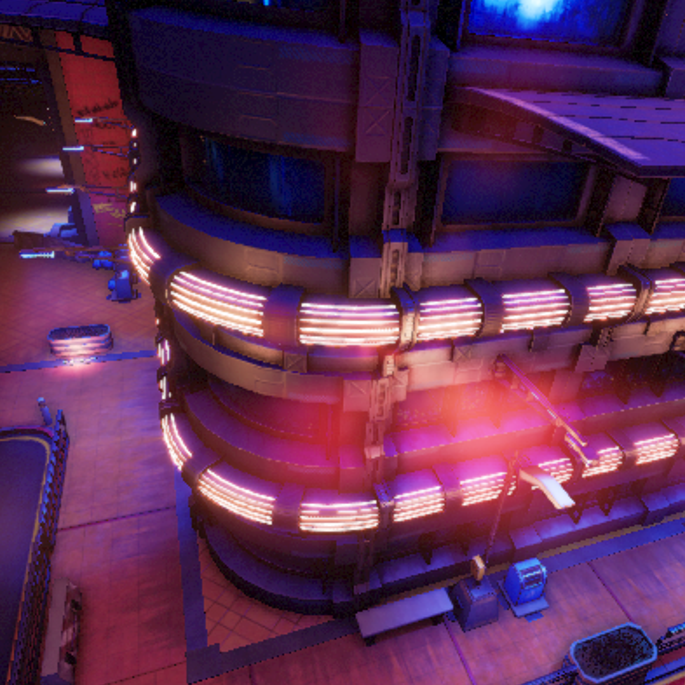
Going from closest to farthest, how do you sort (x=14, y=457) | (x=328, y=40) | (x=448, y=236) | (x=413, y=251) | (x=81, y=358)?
(x=328, y=40) → (x=413, y=251) → (x=448, y=236) → (x=14, y=457) → (x=81, y=358)

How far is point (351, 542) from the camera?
1290 centimetres

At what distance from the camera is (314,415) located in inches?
472

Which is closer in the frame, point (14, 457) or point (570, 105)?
point (570, 105)

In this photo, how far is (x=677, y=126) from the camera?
6316 millimetres

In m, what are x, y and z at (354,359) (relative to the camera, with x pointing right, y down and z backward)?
(0.28, 0.35, -10.47)

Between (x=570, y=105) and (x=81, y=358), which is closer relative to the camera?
(x=570, y=105)

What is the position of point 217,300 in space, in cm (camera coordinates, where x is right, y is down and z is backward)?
(-199, -66, -946)

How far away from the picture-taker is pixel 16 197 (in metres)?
39.7

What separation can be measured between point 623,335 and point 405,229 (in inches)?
252

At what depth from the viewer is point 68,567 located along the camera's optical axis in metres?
15.8

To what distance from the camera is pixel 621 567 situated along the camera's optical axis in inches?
620

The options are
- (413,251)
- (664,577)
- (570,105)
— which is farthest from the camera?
(664,577)

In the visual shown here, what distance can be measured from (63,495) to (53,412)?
14.4 feet

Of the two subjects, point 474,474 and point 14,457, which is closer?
point 474,474

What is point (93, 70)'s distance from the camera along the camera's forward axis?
27718mm

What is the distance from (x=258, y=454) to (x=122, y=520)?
7.55m

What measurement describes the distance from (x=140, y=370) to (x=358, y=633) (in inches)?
561

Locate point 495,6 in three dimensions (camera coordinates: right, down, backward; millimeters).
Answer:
(2387, -5125, -8520)

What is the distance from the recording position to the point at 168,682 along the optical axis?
43.1 ft

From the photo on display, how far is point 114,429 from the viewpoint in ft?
67.5

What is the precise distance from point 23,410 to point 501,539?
17.2 meters

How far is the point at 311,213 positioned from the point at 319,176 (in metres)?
0.64
